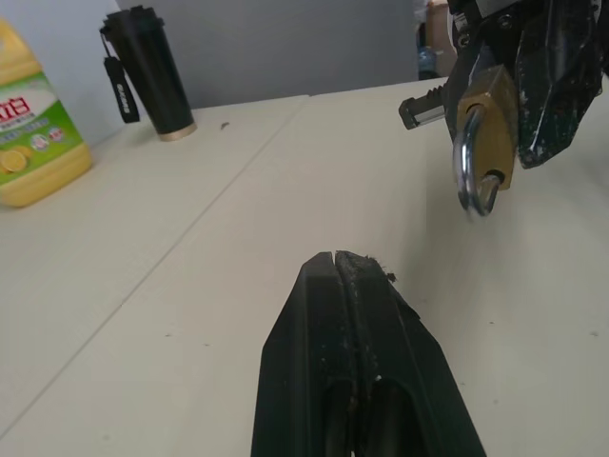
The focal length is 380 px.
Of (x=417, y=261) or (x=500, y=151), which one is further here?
(x=417, y=261)

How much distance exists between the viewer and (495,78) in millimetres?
97

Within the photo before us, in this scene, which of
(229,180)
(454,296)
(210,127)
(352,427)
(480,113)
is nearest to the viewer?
(352,427)

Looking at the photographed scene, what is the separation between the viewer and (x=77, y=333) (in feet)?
0.88

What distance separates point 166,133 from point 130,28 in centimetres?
14.7

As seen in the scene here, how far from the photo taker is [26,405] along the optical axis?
0.739 feet

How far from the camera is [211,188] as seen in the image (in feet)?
1.34

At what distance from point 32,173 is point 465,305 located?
0.54m

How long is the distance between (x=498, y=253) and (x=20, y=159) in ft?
1.83

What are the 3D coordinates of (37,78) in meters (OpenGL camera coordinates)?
(-0.357, 0.210, -0.501)

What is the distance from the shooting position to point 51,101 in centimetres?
51.6

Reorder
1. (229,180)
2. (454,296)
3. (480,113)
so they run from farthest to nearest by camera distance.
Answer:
(229,180), (454,296), (480,113)

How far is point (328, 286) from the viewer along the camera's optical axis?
0.08 metres

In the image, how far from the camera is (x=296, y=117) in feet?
1.76

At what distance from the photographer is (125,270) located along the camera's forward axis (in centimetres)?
31.8

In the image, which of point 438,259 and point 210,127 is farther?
point 210,127

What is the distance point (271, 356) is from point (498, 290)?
182 mm

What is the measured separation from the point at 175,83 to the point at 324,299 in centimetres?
57.0

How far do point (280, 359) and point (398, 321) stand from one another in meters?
0.02

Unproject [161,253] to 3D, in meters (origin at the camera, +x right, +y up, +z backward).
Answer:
(-0.123, -0.016, -0.325)

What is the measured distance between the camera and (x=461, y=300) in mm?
210

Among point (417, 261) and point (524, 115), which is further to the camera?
point (417, 261)

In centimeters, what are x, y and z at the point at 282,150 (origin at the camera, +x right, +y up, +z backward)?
(-2.6, 9.9, -44.8)
